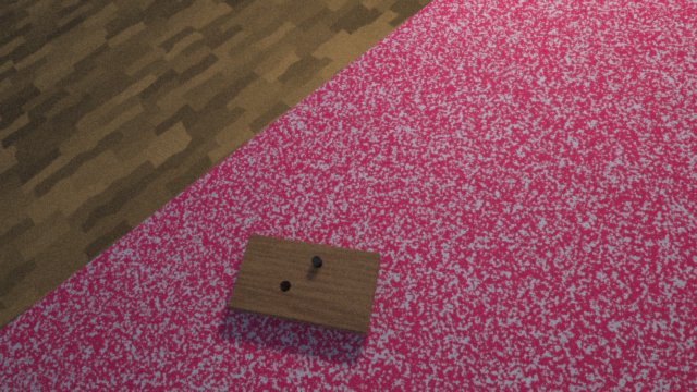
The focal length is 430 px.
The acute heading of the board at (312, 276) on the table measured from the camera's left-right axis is 11 deg.
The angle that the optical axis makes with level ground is 63 deg.
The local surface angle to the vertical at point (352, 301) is 90 deg.
